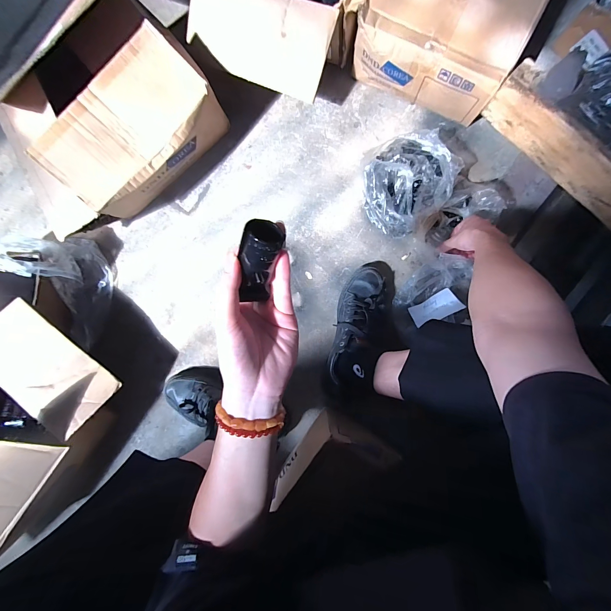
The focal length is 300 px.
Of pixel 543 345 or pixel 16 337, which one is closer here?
pixel 543 345

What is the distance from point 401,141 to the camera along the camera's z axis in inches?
24.21

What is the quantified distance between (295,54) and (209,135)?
8.71 inches

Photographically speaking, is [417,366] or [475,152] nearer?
[417,366]

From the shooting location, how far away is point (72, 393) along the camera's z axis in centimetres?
56.4

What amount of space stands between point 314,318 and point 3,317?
602mm

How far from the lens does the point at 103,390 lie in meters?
0.566

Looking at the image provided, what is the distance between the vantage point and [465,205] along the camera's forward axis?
1.950 ft

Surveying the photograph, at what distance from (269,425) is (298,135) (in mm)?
612

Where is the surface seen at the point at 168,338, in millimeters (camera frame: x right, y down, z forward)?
(-306, 74, 672)

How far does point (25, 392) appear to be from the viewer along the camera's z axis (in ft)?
1.794

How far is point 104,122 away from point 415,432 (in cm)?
76.7

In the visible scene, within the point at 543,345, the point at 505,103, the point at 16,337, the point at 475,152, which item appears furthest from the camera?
the point at 475,152

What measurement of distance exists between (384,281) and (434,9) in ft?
1.543

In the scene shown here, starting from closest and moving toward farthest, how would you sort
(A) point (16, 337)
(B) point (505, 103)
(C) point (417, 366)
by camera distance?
(C) point (417, 366), (B) point (505, 103), (A) point (16, 337)

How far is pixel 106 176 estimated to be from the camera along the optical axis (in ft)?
1.776

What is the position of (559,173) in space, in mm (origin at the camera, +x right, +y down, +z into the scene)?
(447, -232, 528)

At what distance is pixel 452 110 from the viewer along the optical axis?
1.906 ft

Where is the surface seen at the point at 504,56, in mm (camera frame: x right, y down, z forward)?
(332, -415, 500)

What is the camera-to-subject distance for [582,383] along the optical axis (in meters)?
0.211

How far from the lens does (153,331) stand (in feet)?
2.211

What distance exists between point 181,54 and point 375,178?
0.408 metres

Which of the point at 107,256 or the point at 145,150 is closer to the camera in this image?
the point at 145,150
